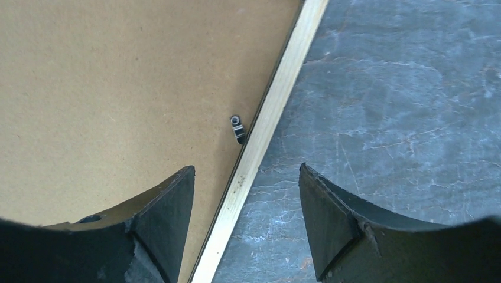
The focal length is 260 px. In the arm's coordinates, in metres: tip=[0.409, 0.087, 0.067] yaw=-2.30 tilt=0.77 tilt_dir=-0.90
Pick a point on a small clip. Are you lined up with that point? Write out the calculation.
Small clip: at (238, 131)
Spot straight below the gripper: (239, 159)
Error right in the picture ≈ 0.001 m
Error up in the picture ≈ 0.020 m
Picture right, in the arm's axes = (cos(yaw), sin(yaw)) = (cos(-2.30), sin(-2.30)) = (-0.666, -0.746)
Picture up, in the arm's axes = (-sin(yaw), cos(yaw)) = (0.746, -0.666)
Move = error right × picture right + error up × picture up = 0.001 × (-0.666, -0.746) + 0.020 × (0.746, -0.666) = (0.014, -0.014) m
Goal = tip + move = (0.409, 0.087) + (0.014, -0.014) = (0.423, 0.073) m
Length of the move = √(0.014² + (-0.014)²) = 0.01980 m
Lined up (within 0.02 m)? 0.01980 < 0.02, so yes
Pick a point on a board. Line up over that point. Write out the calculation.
Board: at (131, 73)
Spot straight below the gripper: (239, 159)
Error right in the picture ≈ -0.072 m
Error up in the picture ≈ 0.060 m
Picture right, in the arm's axes = (cos(yaw), sin(yaw)) = (cos(-2.30), sin(-2.30)) = (-0.666, -0.746)
Picture up, in the arm's axes = (-sin(yaw), cos(yaw)) = (0.746, -0.666)
Move = error right × picture right + error up × picture up = -0.072 × (-0.666, -0.746) + 0.060 × (0.746, -0.666) = (0.093, 0.014) m
Goal = tip + move = (0.409, 0.087) + (0.093, 0.014) = (0.502, 0.101) m
Length of the move = √(0.093² + 0.014²) = 0.094 m
Lined up already (within 0.02 m)? 0.094 ≥ 0.02, so no
